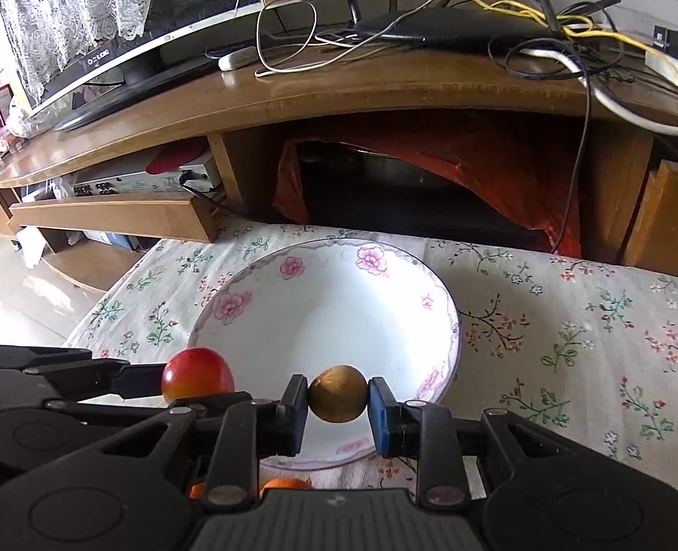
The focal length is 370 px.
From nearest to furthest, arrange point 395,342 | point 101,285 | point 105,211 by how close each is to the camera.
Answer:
point 395,342
point 105,211
point 101,285

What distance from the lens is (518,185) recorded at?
1.173 feet

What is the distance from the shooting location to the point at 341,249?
0.29m

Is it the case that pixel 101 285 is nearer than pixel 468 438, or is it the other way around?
pixel 468 438

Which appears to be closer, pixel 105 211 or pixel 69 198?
pixel 105 211

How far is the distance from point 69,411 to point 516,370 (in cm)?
24.5

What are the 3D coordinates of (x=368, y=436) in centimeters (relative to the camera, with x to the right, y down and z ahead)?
(1.7, 8.8, 19.0)

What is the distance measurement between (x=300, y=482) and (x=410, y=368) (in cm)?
9.8

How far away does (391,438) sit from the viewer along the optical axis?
94 millimetres

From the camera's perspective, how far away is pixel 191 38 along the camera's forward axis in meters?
0.62

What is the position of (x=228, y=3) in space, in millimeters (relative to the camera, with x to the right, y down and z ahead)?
(-155, -390, 408)

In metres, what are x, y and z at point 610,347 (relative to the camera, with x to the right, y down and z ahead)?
(0.191, 0.047, 0.206)

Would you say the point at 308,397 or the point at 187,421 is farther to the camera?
the point at 308,397

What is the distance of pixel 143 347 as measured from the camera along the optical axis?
0.953 feet

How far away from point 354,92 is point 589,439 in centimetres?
28.9

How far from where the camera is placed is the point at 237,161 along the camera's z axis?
1.232 ft

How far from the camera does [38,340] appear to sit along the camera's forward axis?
2.479 ft

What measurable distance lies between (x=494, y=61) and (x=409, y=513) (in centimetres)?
34.9

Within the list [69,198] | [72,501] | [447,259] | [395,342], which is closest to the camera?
[72,501]

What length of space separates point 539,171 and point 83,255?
900 millimetres

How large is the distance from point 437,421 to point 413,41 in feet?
1.24

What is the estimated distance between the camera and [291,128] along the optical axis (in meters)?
0.41

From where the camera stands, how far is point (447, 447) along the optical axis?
0.236 feet
